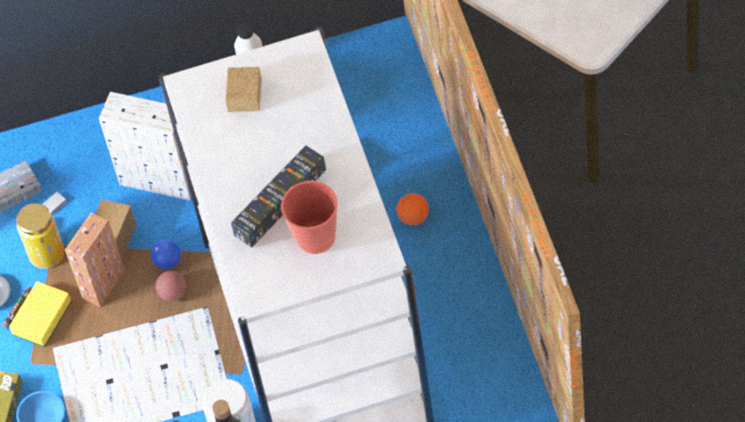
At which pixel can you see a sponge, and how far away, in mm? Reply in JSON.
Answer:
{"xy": [40, 314], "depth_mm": 4938}

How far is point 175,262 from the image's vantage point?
4973mm

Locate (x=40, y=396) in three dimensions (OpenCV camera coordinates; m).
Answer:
(-0.609, 0.341, 4.862)

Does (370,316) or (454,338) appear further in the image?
(454,338)

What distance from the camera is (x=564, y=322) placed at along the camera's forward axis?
14.171 ft

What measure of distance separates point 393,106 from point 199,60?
18.55 inches

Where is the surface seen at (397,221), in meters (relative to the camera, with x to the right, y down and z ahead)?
(0.047, 0.021, 5.015)

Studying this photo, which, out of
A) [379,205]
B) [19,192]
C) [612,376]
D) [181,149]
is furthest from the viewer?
[612,376]

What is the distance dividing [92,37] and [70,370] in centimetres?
72.1

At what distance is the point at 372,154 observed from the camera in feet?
16.740

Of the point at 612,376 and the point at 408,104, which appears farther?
the point at 612,376

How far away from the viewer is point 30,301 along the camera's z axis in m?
4.955

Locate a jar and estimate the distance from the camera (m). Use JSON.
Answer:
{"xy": [39, 236], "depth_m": 4.930}

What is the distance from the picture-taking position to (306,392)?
4665 millimetres

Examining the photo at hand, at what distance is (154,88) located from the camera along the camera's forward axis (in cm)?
523.4

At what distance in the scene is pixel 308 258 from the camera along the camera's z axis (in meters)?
4.337

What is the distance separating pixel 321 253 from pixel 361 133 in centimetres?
82.4

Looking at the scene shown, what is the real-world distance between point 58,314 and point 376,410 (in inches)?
25.06

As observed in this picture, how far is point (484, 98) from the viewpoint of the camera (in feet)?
14.774
